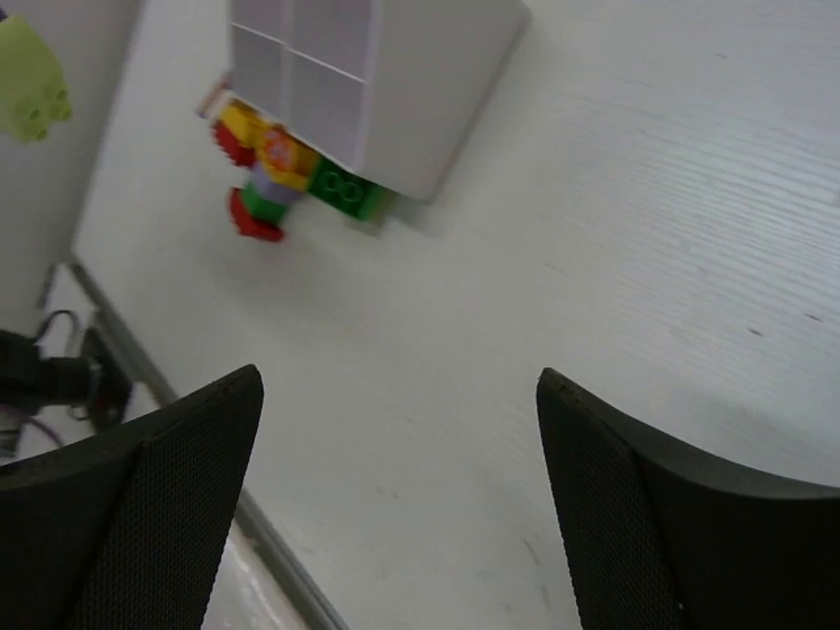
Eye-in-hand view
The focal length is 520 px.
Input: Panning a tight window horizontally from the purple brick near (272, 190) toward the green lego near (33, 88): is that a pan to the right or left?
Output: Left.
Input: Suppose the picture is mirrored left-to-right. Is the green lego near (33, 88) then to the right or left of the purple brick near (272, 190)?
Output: Right.
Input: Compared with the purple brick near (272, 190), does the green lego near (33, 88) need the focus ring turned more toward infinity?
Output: No.
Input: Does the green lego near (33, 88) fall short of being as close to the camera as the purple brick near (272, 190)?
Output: No.
